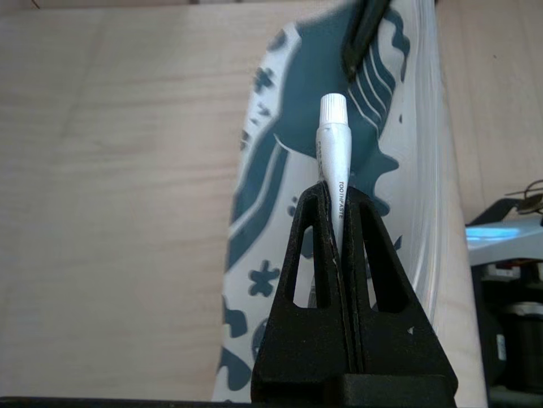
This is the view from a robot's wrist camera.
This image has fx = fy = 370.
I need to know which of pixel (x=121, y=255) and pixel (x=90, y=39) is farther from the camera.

pixel (x=90, y=39)

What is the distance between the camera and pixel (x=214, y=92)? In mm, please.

255 millimeters

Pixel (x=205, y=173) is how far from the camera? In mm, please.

233 millimeters

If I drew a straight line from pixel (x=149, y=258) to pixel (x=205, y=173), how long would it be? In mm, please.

60 millimeters

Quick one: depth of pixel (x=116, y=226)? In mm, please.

226 millimeters

